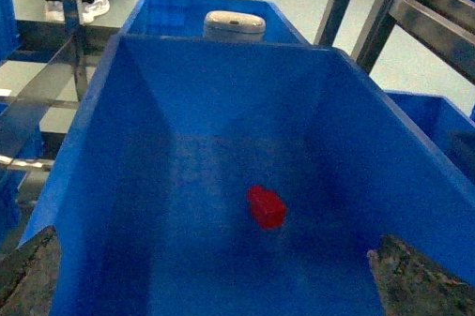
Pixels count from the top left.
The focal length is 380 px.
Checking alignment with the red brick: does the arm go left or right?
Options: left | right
right
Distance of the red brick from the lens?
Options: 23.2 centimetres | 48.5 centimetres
48.5 centimetres
